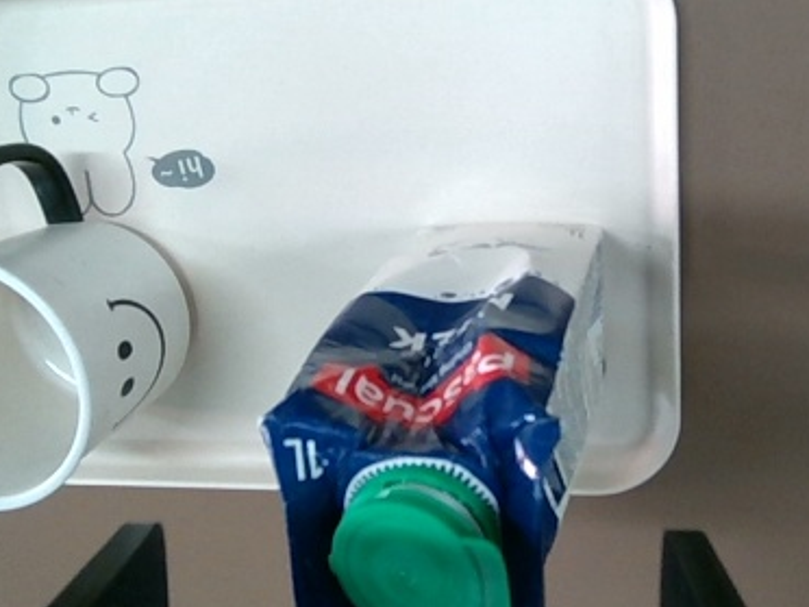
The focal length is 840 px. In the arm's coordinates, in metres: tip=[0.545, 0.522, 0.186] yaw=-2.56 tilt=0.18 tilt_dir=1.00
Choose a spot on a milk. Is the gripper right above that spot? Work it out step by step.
Milk: at (453, 370)
Going straight down, the gripper lands at: (422, 551)
Gap right in the image ~ 0.001 m
Gap up in the image ~ 0.028 m
Image right, in the arm's axes = (cos(yaw), sin(yaw)) = (cos(-2.56), sin(-2.56)) = (-0.836, -0.549)
Image up, in the arm's axes = (-sin(yaw), cos(yaw)) = (0.549, -0.836)
Move = gap right * image right + gap up * image up = 0.001 * (-0.836, -0.549) + 0.028 * (0.549, -0.836) = (0.015, -0.024) m
New position = tip + move = (0.545, 0.522) + (0.015, -0.024) = (0.560, 0.498) m
Distance to move = sqrt(0.015**2 + (-0.024)**2) = 0.028 m
Lined up (within 0.02 m)? 0.028 >= 0.02, so no
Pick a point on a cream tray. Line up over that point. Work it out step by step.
Cream tray: at (429, 88)
Going straight down, the gripper lands at: (422, 551)
Gap right in the image ~ -0.034 m
Gap up in the image ~ 0.088 m
Image right, in the arm's axes = (cos(yaw), sin(yaw)) = (cos(-2.56), sin(-2.56)) = (-0.836, -0.549)
Image up, in the arm's axes = (-sin(yaw), cos(yaw)) = (0.549, -0.836)
Move = gap right * image right + gap up * image up = -0.034 * (-0.836, -0.549) + 0.088 * (0.549, -0.836) = (0.077, -0.055) m
New position = tip + move = (0.545, 0.522) + (0.077, -0.055) = (0.622, 0.467) m
Distance to move = sqrt(0.077**2 + (-0.055)**2) = 0.095 m
Lined up before the move (within 0.02 m)? 0.095 >= 0.02, so no
